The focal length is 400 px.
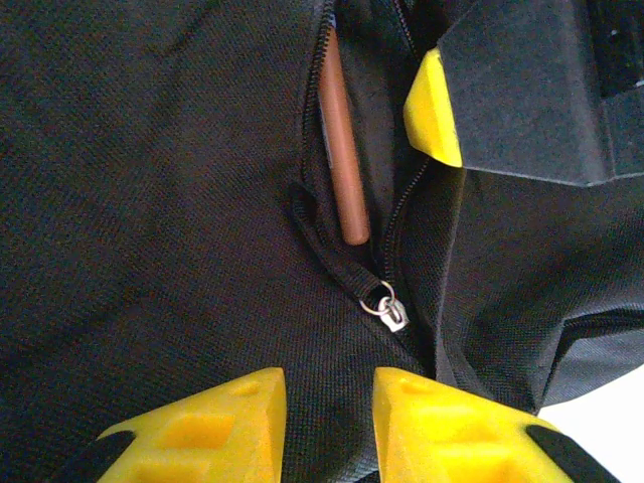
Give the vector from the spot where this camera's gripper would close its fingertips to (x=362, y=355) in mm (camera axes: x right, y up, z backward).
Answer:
(12, -5, -40)

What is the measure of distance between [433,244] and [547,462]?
3.39 inches

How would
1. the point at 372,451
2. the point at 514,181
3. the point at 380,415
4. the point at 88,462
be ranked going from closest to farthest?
1. the point at 88,462
2. the point at 380,415
3. the point at 372,451
4. the point at 514,181

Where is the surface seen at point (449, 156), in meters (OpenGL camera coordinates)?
(0.037, 0.024, -0.114)

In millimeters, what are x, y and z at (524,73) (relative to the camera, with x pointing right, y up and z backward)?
(49, 40, -95)

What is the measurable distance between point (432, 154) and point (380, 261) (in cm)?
4.3

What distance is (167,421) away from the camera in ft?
0.223

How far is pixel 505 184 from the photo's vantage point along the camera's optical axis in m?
0.158

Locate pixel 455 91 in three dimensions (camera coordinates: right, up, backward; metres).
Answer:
(0.037, 0.041, -0.109)

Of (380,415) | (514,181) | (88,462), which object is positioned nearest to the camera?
(88,462)

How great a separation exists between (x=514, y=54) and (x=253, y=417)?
100 millimetres

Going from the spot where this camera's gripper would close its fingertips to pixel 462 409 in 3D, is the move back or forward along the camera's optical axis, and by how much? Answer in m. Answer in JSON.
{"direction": "back", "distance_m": 0.023}

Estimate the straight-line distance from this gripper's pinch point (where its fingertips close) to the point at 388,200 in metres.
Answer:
0.075

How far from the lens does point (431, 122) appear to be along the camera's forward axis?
118 millimetres

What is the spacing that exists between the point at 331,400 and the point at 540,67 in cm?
11.2

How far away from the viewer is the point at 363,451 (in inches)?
4.85

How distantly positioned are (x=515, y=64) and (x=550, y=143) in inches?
0.83

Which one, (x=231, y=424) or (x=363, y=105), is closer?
(x=231, y=424)

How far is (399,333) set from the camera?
0.140m

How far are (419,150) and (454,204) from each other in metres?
0.026

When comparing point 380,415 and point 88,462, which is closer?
point 88,462

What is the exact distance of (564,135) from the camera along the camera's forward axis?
0.091 meters

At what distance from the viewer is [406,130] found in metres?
0.144

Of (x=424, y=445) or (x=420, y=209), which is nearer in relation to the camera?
(x=424, y=445)

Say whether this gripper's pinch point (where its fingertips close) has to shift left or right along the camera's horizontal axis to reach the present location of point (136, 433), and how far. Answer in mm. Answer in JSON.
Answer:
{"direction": "left", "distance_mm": 32}

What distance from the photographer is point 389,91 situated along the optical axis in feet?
0.478

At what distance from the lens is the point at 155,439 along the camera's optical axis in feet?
0.205
